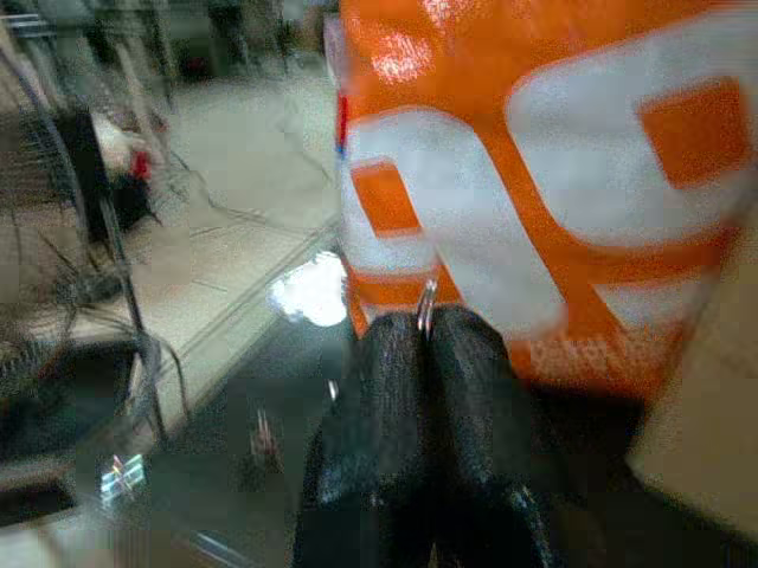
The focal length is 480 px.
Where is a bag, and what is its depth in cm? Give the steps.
Position in the image: (548, 159)
Endpoints: (342, 198), (744, 198)
Apparent size = 744 - 342 = 402 px
True size ≈ 22.4 cm
Depth = focal length · true size / apparent size = 480 · 22.4 / 402 = 26.7 cm
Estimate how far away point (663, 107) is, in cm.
21.4
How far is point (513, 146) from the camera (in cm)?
25.1
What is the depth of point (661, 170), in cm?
22.6
